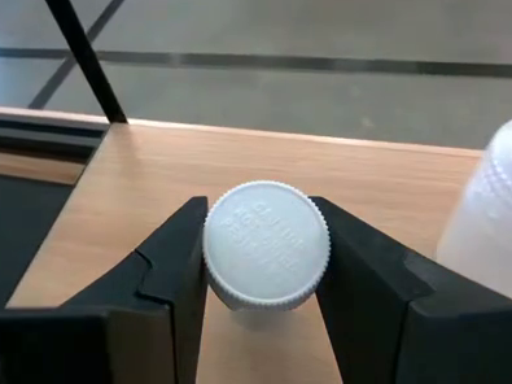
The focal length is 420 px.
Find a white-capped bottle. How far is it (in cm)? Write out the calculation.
Position in the image: (267, 245)
Endpoints: (266, 180), (266, 309)
Size in pixels = 309 - 180 = 129 px
Actual size: about 2.6 cm
Distance = focal length * actual size / size in pixels = 420 * 2.6 / 129 = 8.5 cm
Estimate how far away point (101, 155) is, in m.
0.206
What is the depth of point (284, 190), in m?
0.092
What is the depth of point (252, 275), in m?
0.083
